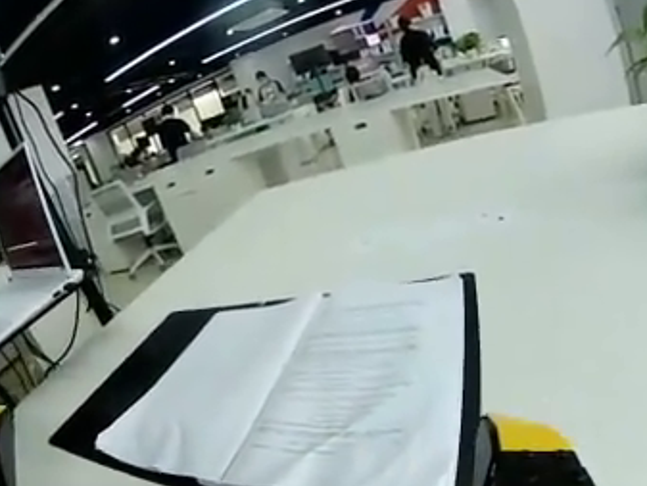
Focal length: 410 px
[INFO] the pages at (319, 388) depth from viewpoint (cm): 36.7
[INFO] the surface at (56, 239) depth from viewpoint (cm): 55.3
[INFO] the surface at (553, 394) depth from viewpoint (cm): 27.8
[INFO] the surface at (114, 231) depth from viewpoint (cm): 318.8
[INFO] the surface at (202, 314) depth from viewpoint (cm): 62.0
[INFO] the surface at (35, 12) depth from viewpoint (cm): 257.0
